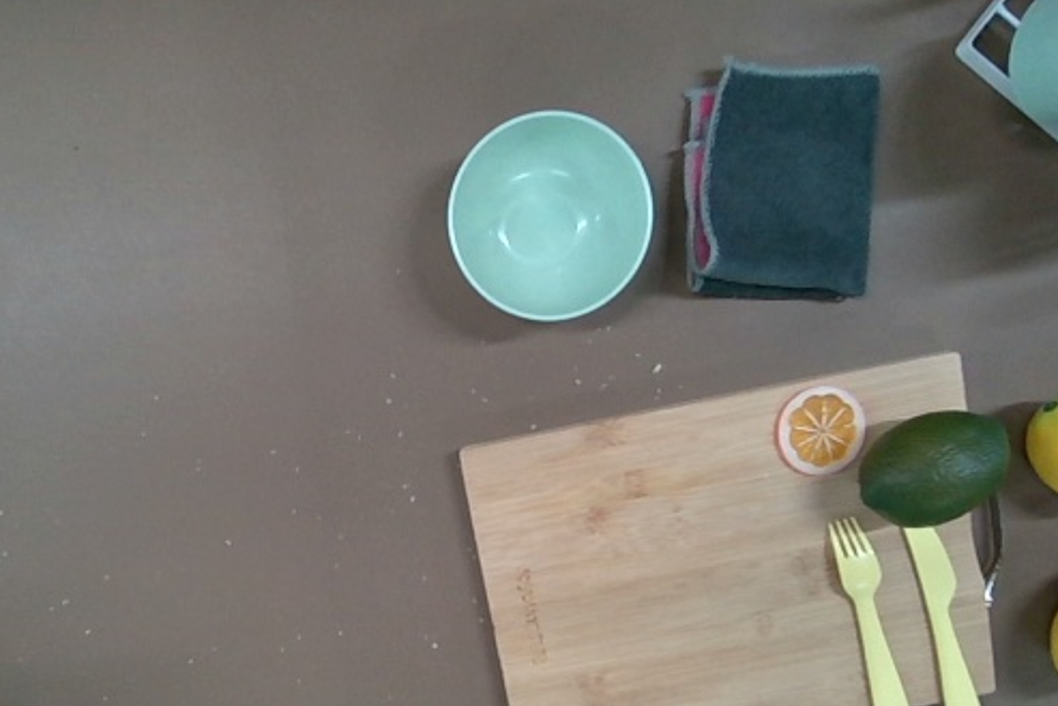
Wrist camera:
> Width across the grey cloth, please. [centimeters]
around 11.7 centimeters
